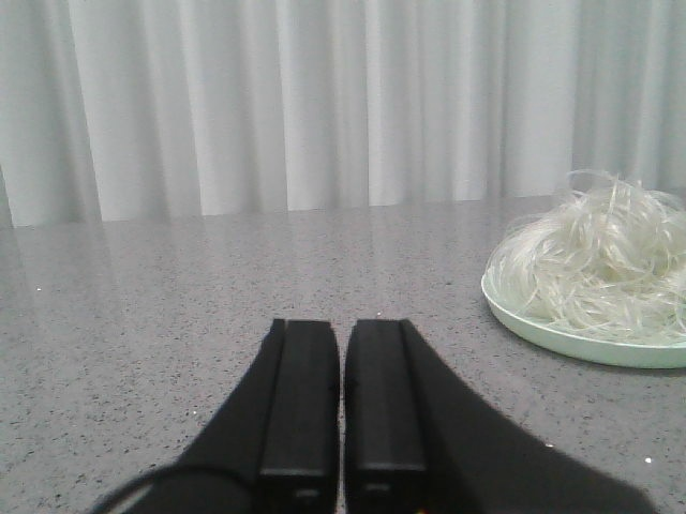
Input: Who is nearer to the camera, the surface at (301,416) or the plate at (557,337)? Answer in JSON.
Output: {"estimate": "surface at (301,416)"}
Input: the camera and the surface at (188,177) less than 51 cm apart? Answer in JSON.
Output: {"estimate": false}
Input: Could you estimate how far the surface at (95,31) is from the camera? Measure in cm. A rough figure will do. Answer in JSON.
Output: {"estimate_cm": 73}
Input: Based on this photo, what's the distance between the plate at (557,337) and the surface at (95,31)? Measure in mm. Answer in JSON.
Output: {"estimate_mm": 712}
